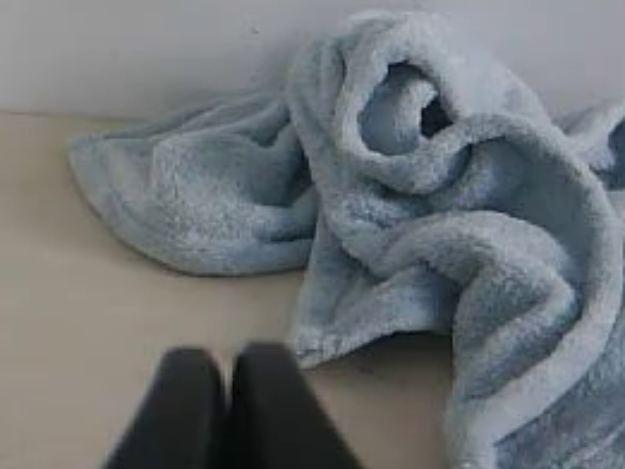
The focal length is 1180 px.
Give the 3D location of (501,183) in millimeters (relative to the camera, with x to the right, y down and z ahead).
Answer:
(85, -24, 538)

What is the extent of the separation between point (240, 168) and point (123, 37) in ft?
0.538

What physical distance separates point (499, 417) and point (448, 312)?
2.38 inches

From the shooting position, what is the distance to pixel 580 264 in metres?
0.499

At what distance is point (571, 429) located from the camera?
462 mm

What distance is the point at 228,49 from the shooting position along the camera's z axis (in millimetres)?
703

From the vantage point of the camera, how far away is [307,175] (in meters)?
0.613

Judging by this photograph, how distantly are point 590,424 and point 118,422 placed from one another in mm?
181

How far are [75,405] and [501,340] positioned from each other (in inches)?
6.78

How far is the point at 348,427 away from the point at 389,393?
0.027 m

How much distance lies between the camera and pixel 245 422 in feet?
0.330

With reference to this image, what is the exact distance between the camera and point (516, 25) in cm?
65.1

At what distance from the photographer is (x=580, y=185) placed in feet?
1.690

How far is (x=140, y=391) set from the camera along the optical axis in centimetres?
49.2

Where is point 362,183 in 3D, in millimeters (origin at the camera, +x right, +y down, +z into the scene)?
(23, -24, 548)

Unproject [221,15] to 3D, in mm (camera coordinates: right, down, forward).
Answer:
(-54, -130, 692)

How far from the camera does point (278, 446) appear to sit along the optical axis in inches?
3.80

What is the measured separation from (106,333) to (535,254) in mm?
190
